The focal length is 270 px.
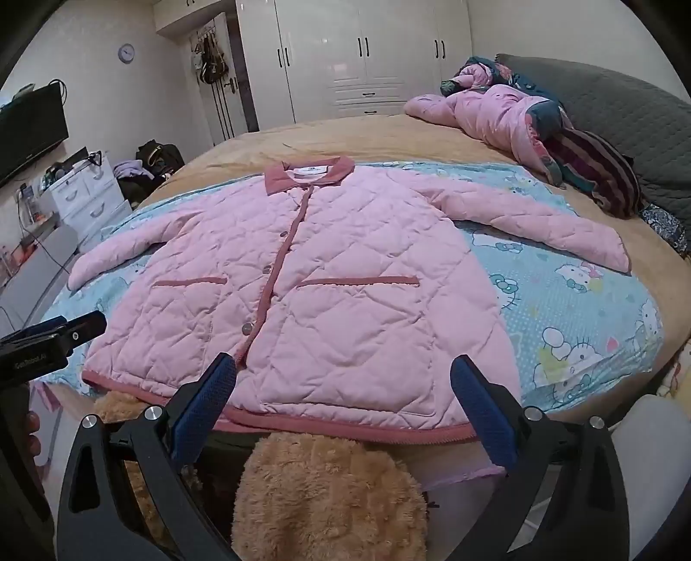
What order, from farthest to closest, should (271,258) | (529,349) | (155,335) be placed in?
(271,258)
(155,335)
(529,349)

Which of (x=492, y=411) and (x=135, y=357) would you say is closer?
(x=492, y=411)

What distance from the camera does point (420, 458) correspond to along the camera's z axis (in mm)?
169

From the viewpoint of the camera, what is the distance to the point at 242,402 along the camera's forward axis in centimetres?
20.3

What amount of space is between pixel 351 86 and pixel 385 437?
285.3 centimetres

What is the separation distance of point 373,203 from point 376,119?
1.320 meters

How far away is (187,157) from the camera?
251.6 cm

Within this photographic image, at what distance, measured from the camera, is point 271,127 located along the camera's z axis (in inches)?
93.43

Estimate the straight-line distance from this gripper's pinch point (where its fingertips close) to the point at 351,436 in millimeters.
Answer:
87

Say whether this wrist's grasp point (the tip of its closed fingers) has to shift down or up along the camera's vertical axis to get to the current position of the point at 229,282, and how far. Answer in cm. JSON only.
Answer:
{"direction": "up", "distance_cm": 3.8}

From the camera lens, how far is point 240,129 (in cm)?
257.2

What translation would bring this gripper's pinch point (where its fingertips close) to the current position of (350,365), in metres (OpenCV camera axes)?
(0.004, 0.032, 0.086)

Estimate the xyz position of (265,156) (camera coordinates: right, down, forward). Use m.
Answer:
(-0.312, -0.505, 0.932)

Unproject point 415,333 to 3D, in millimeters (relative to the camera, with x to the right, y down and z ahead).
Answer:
(66, 46, 237)

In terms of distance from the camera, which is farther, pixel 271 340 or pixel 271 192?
pixel 271 192

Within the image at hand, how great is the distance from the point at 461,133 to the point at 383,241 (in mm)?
1113

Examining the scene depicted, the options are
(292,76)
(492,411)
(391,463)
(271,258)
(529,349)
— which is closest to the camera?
(492,411)

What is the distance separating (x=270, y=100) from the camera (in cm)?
216.6

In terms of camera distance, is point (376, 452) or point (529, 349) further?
point (529, 349)

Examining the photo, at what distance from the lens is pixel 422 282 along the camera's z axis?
11.50 inches

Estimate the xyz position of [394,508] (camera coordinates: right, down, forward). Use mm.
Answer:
(34, 151, 128)

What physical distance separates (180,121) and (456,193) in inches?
131.48

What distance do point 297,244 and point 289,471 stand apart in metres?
0.306

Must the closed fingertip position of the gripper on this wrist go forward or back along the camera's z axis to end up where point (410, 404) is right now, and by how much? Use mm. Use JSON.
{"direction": "forward", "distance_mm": 55}

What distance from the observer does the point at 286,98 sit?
2165mm

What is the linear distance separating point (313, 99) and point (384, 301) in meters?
2.717

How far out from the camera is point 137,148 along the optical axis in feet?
5.415
